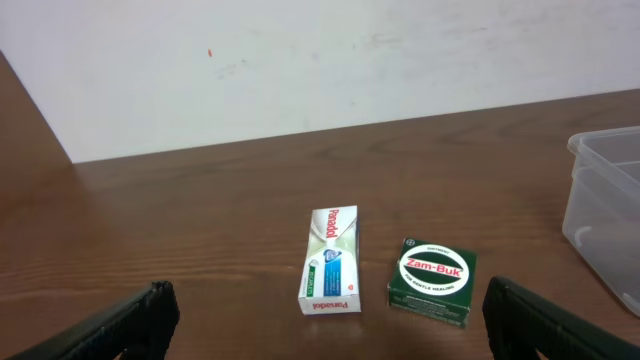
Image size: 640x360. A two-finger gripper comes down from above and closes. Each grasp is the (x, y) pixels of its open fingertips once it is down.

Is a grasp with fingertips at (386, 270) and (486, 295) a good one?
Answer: Yes

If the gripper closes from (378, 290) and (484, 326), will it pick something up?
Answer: Yes

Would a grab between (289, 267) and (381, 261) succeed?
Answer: Yes

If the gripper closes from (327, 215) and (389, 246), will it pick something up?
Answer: No

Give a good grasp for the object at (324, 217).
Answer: [[300, 263], [369, 260]]

